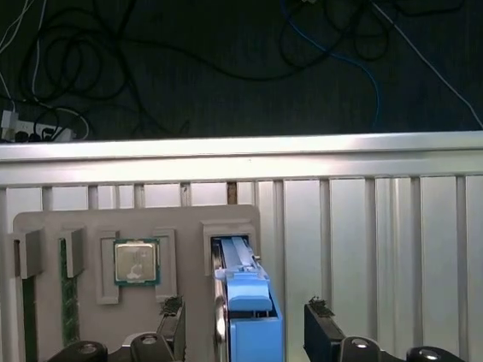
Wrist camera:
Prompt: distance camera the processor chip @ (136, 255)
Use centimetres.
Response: 26.9 cm

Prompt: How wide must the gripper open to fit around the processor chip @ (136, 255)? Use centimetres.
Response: 3.4 cm

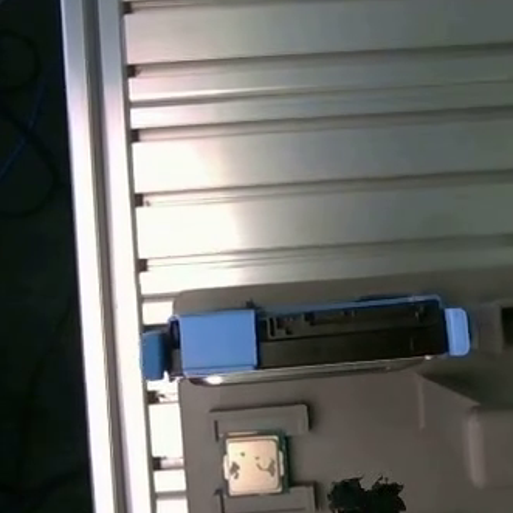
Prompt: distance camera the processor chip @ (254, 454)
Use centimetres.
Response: 34.7 cm

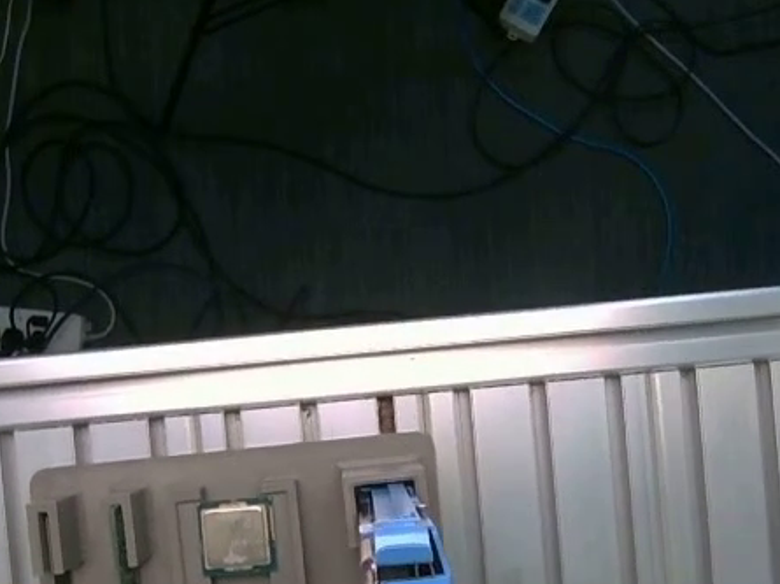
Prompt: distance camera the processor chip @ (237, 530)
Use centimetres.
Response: 33.9 cm

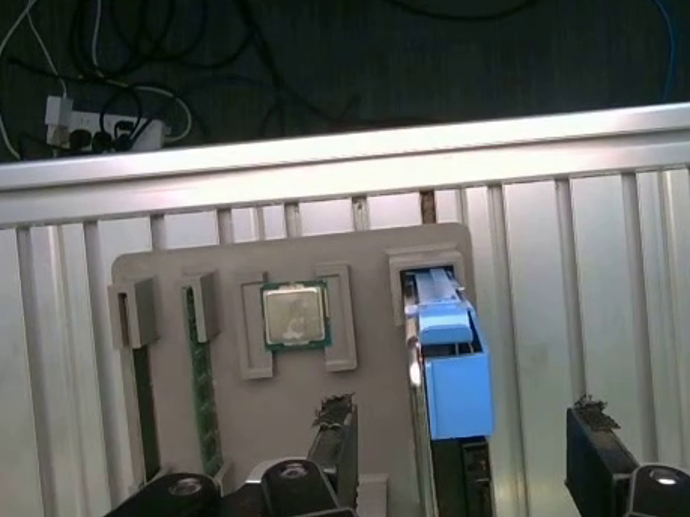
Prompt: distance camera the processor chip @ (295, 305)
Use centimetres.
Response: 32.7 cm

